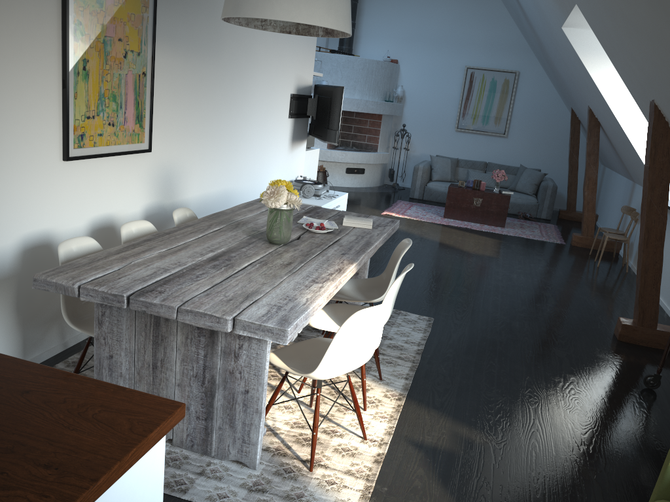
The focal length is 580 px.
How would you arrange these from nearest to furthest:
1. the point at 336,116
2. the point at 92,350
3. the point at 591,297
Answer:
the point at 92,350 < the point at 591,297 < the point at 336,116

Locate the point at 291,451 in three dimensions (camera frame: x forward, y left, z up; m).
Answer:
(2.73, 0.20, -0.94)

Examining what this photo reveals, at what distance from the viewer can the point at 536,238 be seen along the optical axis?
8160 millimetres

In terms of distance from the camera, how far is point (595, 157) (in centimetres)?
767

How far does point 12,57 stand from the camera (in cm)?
274

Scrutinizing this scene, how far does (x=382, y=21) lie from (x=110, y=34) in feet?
28.2

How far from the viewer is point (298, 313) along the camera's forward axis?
233cm

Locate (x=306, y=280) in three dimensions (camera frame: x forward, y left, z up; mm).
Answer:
(2745, 135, -138)

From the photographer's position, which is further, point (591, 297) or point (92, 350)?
point (591, 297)

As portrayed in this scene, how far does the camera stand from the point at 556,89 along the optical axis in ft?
34.0

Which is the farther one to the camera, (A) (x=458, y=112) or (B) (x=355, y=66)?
(A) (x=458, y=112)

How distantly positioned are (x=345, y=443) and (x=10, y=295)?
6.13ft

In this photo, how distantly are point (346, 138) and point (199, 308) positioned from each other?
925 cm

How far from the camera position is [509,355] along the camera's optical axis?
162 inches

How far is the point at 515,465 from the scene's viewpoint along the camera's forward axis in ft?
9.32

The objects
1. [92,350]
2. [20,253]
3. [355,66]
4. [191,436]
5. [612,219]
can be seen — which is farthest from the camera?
[355,66]

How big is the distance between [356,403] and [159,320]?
102cm

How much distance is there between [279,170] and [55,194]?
11.0 ft

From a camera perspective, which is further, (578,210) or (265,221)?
(578,210)

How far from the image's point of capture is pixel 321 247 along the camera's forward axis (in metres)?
3.36

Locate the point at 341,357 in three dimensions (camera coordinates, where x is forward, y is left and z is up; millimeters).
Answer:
(2507, -27, -459)

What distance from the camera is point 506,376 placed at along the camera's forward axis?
12.4ft

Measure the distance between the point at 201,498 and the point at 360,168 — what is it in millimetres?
8899
